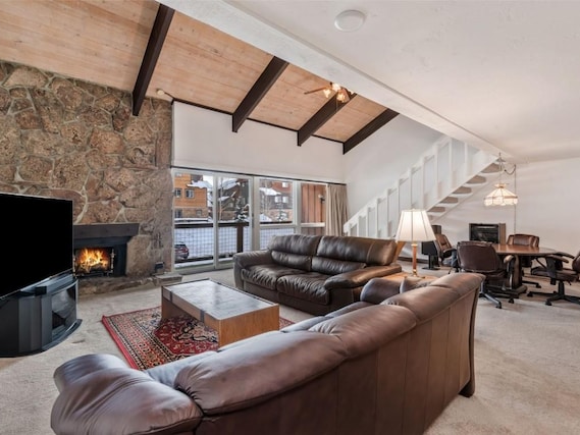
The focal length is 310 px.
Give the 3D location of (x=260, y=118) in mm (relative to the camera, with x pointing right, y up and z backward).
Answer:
(-645, 2158, -6805)

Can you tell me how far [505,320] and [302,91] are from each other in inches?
204

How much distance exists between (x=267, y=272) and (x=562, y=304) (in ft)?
12.7

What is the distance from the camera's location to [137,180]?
5240mm

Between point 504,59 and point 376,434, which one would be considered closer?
point 376,434

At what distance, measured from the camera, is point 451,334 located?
5.95ft

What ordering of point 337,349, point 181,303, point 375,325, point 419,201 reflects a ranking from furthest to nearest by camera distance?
point 419,201 → point 181,303 → point 375,325 → point 337,349

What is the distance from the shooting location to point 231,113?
6373 mm

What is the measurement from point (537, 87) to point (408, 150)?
193 inches

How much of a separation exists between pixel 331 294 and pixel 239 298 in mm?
1020

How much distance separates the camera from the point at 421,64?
7.67 ft

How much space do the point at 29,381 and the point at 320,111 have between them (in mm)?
6634

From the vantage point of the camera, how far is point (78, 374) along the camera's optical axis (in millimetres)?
1047

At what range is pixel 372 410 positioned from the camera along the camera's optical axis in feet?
4.06

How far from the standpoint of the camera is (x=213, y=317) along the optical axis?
8.30 ft

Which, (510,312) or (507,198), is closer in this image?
(510,312)

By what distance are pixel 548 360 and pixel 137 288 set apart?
5.11 metres

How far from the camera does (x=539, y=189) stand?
607 cm

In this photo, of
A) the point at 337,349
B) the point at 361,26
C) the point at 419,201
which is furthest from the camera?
the point at 419,201

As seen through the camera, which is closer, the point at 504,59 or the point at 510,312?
the point at 504,59

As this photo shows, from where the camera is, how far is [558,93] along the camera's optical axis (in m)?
2.82

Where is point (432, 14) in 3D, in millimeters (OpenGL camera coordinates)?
(795, 1131, -1727)

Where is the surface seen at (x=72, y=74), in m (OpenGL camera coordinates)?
(-3.18, 2.09, -4.59)
